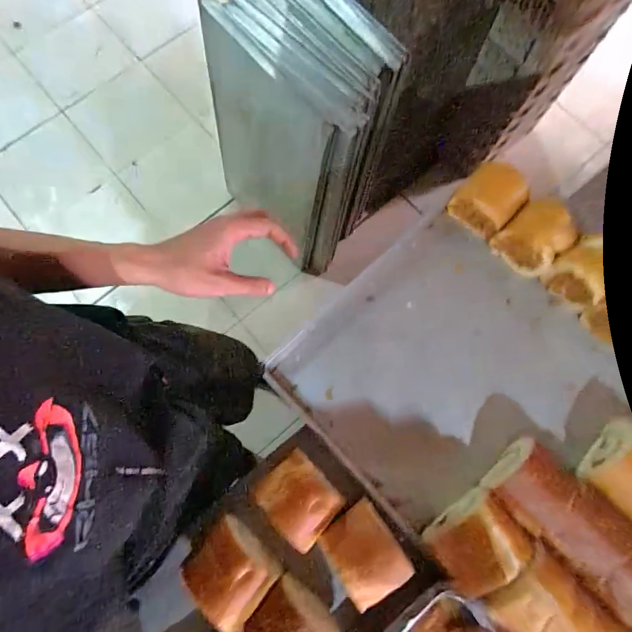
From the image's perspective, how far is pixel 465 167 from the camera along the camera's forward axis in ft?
5.003

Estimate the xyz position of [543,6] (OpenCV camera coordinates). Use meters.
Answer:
(0.570, -0.776, 0.988)

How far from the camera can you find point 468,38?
3.748 feet

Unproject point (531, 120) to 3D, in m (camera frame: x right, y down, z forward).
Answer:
(0.876, -0.793, 1.597)

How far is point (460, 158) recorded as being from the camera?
150.6 cm

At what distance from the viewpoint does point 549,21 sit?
3.313 ft

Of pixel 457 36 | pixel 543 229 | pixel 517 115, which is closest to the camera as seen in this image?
pixel 543 229

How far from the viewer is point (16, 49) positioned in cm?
180.0

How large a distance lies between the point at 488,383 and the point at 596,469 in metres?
0.153

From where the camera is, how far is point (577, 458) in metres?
0.496

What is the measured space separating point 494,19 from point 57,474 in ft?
4.528

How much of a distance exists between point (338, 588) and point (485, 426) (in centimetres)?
27.3

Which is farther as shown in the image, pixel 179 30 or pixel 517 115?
pixel 179 30

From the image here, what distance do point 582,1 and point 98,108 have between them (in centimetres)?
182.9

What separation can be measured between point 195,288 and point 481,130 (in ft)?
4.587

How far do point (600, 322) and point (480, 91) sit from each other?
1.043 m

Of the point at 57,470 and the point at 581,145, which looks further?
the point at 581,145

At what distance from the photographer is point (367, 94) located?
852mm

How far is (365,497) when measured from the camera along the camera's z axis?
0.473 meters

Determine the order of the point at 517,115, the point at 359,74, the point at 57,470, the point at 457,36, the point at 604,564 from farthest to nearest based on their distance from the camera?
the point at 517,115 > the point at 457,36 > the point at 359,74 > the point at 604,564 > the point at 57,470

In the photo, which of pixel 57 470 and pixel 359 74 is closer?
pixel 57 470

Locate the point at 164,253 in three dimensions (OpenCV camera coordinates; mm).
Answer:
(-140, -58, 365)

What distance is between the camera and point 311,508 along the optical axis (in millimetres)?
438
